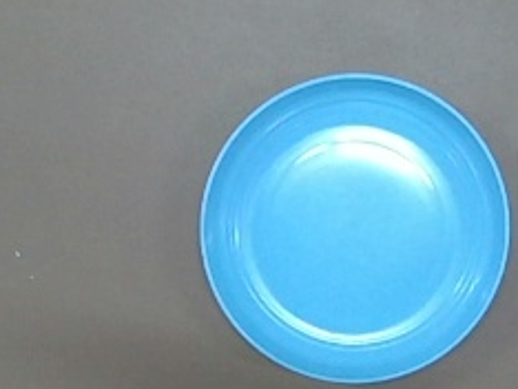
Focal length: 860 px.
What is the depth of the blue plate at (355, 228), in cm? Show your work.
True size ≈ 20.0 cm
Edge pixels: (198, 228), (510, 228)
Apparent size = 510 - 198 = 312 px
Depth = focal length · true size / apparent size = 860 · 20.0 / 312 = 55.1 cm
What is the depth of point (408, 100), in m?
0.541
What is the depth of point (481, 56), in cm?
55.0
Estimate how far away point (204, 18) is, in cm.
55.5
